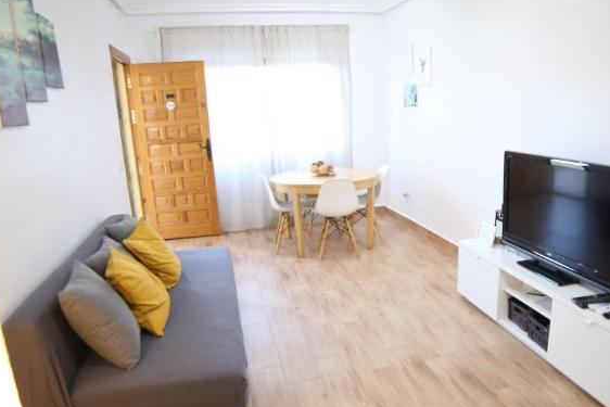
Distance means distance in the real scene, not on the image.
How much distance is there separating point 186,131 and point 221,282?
2.84 meters

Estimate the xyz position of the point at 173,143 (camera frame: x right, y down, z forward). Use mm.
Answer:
(-1513, -686, 5360)

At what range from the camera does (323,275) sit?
403 cm

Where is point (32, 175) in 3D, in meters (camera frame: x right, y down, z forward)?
(-1.37, -0.14, 2.37)

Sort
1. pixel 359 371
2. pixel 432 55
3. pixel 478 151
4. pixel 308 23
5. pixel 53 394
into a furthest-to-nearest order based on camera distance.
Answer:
1. pixel 308 23
2. pixel 432 55
3. pixel 478 151
4. pixel 359 371
5. pixel 53 394

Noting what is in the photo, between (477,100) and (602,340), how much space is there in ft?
7.99

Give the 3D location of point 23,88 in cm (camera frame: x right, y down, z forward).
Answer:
(-138, -56, 235)

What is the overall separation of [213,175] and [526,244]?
12.4 ft

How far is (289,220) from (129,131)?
217cm

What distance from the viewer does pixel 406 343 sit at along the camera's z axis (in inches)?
109

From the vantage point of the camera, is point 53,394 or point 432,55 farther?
point 432,55

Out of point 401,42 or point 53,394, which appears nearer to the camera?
point 53,394

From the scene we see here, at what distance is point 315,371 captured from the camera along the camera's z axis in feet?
8.32

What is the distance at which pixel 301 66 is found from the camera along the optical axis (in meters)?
5.63

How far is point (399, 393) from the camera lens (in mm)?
2276

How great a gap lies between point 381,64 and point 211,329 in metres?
4.61

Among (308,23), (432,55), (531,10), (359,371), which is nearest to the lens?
(359,371)

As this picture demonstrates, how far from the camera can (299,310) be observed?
333cm

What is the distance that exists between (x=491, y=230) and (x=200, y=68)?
12.2 feet

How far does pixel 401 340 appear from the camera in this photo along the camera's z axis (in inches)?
110

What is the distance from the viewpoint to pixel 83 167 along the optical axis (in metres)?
3.23

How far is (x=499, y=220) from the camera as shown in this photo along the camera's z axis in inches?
128

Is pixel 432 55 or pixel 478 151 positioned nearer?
pixel 478 151
